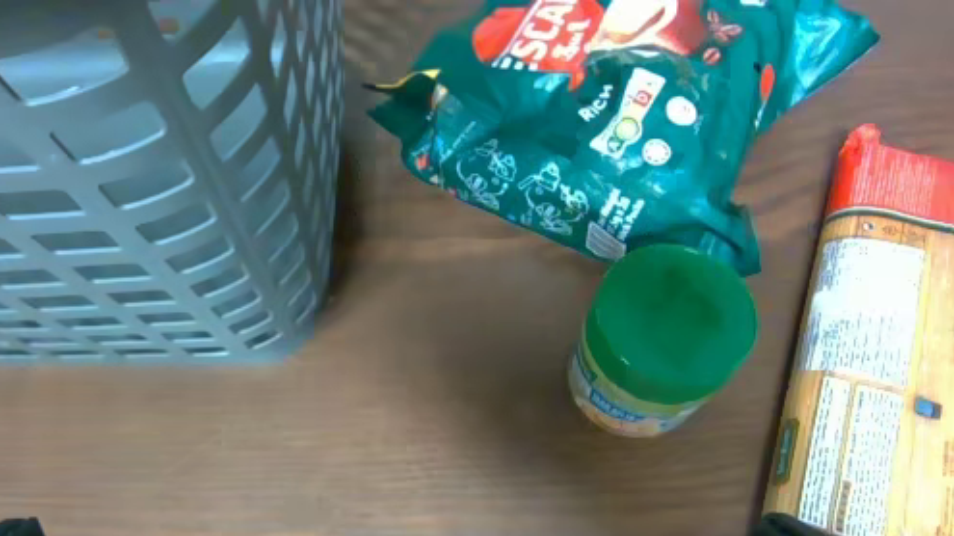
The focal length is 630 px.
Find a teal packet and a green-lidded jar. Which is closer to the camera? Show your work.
Teal packet: pixel (581, 108), depth ≈ 31.7 cm
Green-lidded jar: pixel (669, 330), depth ≈ 25.5 cm
Compare the depths: 25.5 < 31.7
Closer to the camera: green-lidded jar
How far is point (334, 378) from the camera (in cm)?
35.0
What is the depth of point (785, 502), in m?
0.279
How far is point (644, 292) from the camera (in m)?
0.263
